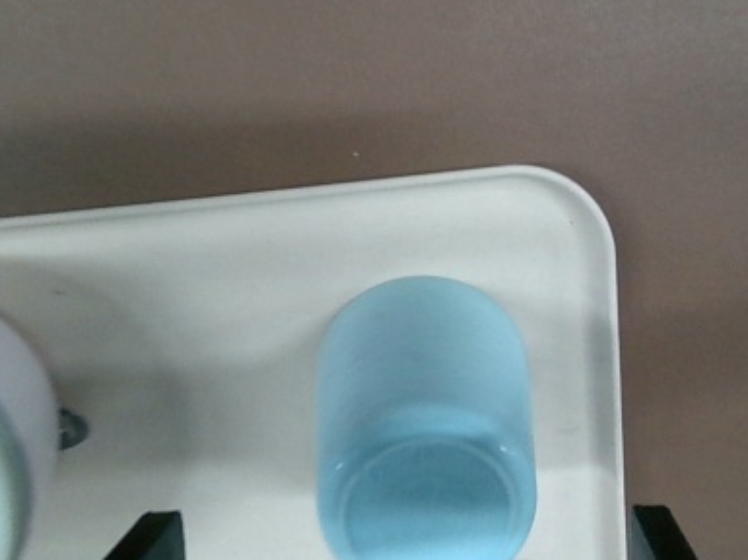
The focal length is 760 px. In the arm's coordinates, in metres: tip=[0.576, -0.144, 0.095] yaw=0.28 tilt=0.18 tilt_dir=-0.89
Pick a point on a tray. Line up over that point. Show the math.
Tray: pixel (173, 317)
Where the gripper would land: (410, 476)
Error right in the picture ≈ -0.078 m
Error up in the picture ≈ 0.013 m
Picture right, in the arm's axes = (cos(yaw), sin(yaw)) = (cos(0.28), sin(0.28)) = (0.961, 0.276)
Picture up, in the arm's axes = (-sin(yaw), cos(yaw)) = (-0.276, 0.961)
Move = error right × picture right + error up × picture up = -0.078 × (0.961, 0.276) + 0.013 × (-0.276, 0.961) = (-0.079, -0.009) m
New position = tip + move = (0.576, -0.144) + (-0.079, -0.009) = (0.497, -0.153) m
Length of the move = √((-0.079)² + (-0.009)²) = 0.080 m
Lined up before the move (within 0.02 m)? 0.080 ≥ 0.02, so no
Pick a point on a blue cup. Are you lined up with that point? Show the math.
Blue cup: pixel (424, 374)
Where the gripper would land: (410, 476)
Error right in the picture ≈ 0.004 m
Error up in the picture ≈ 0.015 m
Picture right, in the arm's axes = (cos(yaw), sin(yaw)) = (cos(0.28), sin(0.28)) = (0.961, 0.276)
Picture up, in the arm's axes = (-sin(yaw), cos(yaw)) = (-0.276, 0.961)
Move = error right × picture right + error up × picture up = 0.004 × (0.961, 0.276) + 0.015 × (-0.276, 0.961) = (0.000, 0.016) m
New position = tip + move = (0.576, -0.144) + (0.000, 0.016) = (0.576, -0.128) m
Length of the move = √(0.000² + 0.016²) = 0.016 m
Lined up (within 0.02 m)? 0.016 < 0.02, so yes
